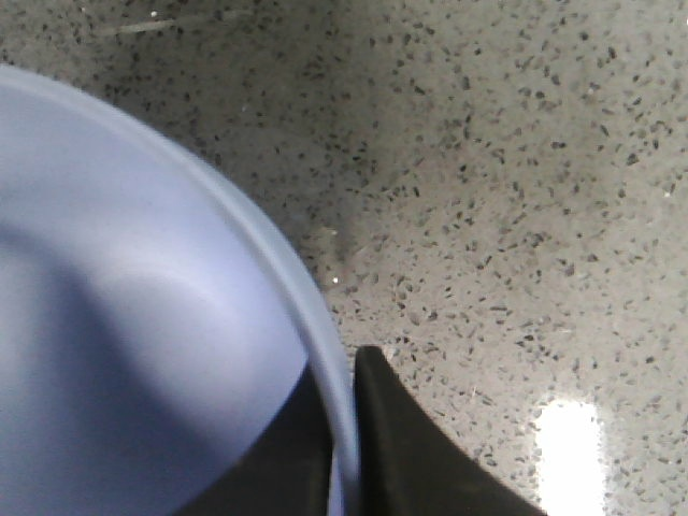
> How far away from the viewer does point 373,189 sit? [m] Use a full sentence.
Relative to the camera, point 373,189 sits at a depth of 0.157 m.
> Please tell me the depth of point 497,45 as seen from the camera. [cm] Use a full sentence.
In camera coordinates, point 497,45 has a depth of 14.7 cm.
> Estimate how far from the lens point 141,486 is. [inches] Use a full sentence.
Point 141,486 sits 6.6 in from the camera.
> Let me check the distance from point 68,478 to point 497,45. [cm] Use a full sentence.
The real-world distance between point 68,478 and point 497,45 is approximately 18.4 cm.
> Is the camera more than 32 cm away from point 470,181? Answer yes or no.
no
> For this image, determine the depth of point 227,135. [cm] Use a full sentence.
In camera coordinates, point 227,135 has a depth of 16.1 cm.
